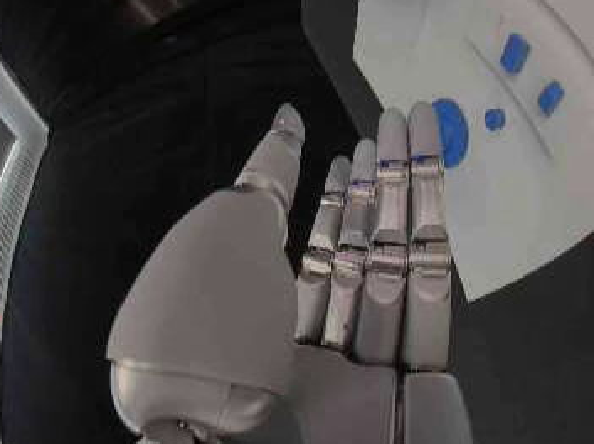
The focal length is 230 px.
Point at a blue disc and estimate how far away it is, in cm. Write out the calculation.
Pixel: (455, 130)
Edge pixels: (447, 99), (459, 161)
Size in the image = √((459 - 447)² + (161 - 99)²) = 63 px
Physical size ≈ 4.9 cm
Distance from the camera = focal length × physical size / size in the image = 230 × 4.9 / 63 = 17.9 cm
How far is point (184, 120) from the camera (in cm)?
88.3
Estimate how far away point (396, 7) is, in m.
0.205
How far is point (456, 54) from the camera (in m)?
0.149
